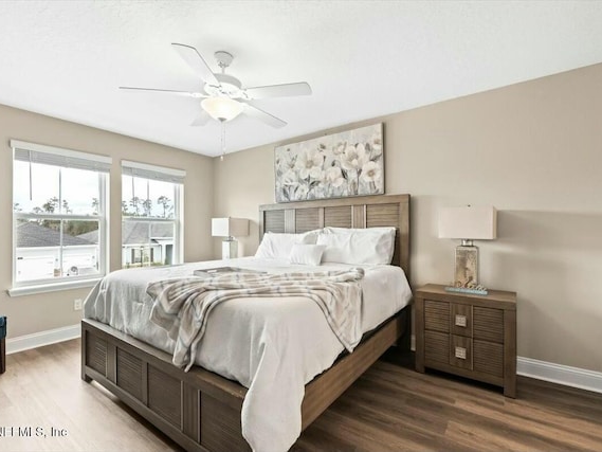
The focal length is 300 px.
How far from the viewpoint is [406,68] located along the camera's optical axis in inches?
96.6

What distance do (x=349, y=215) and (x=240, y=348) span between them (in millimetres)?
2428

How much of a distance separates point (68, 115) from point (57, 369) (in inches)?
103

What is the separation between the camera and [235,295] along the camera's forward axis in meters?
1.66

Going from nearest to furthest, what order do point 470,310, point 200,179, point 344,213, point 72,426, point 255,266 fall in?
point 72,426 → point 470,310 → point 255,266 → point 344,213 → point 200,179

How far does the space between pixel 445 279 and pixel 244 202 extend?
3.03 metres

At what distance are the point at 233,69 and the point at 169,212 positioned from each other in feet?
9.40

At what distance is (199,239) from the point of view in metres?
5.00

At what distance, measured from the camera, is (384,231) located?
3.22 meters

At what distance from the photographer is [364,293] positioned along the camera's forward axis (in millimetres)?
2222

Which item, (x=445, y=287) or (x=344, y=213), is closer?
(x=445, y=287)

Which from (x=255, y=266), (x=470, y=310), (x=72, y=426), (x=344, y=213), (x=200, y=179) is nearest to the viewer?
(x=72, y=426)

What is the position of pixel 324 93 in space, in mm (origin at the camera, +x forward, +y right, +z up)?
(2886, 215, 1250)

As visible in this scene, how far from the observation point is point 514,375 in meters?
2.28

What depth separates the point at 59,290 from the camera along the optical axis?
3345 mm

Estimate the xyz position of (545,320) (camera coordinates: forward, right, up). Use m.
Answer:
(2.62, 2.03, -0.79)

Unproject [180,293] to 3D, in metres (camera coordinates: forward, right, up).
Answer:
(1.77, -0.71, -0.40)

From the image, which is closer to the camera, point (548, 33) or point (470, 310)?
point (548, 33)

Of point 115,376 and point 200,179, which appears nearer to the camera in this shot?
point 115,376

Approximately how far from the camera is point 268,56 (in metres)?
2.25

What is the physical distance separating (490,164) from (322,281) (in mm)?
2011

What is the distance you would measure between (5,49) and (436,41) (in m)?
3.02

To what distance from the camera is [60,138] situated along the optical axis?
3385 mm
